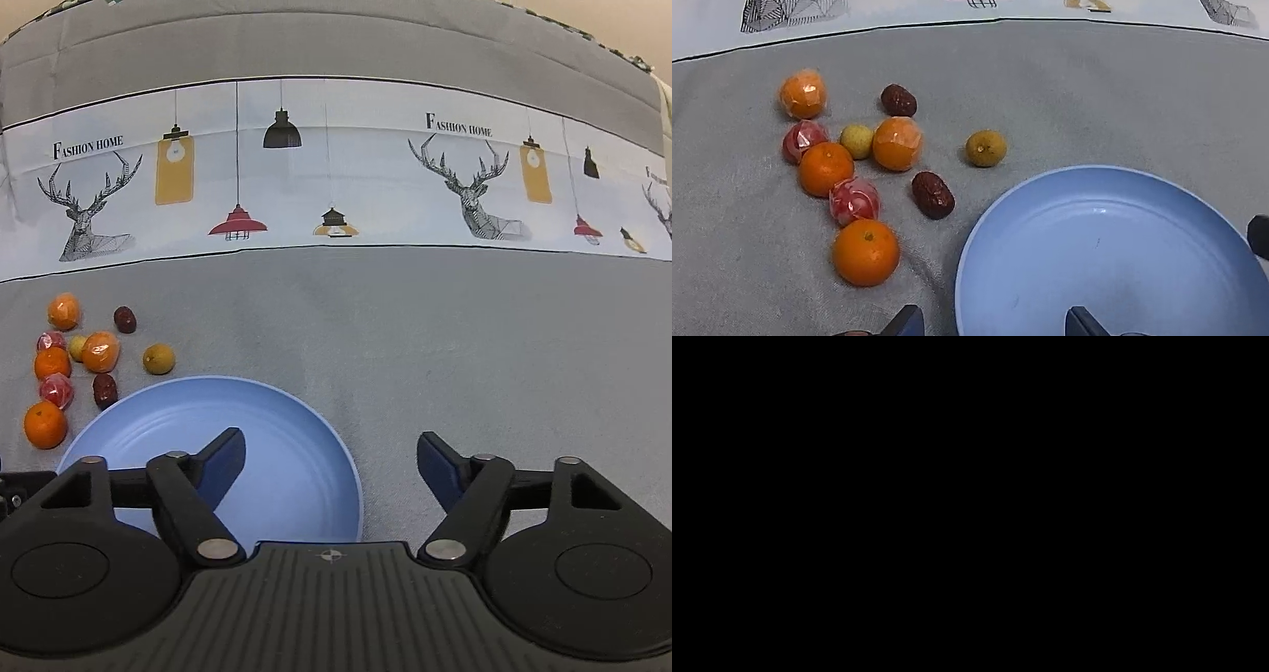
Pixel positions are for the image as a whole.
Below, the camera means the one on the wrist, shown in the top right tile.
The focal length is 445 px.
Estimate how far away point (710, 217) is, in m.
0.255
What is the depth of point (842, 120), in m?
0.334
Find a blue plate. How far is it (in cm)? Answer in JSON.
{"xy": [1130, 239], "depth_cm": 28.6}
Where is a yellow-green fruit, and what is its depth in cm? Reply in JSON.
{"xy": [987, 148], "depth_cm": 30.9}
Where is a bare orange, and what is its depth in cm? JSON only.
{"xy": [865, 252], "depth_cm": 23.6}
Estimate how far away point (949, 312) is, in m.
0.242
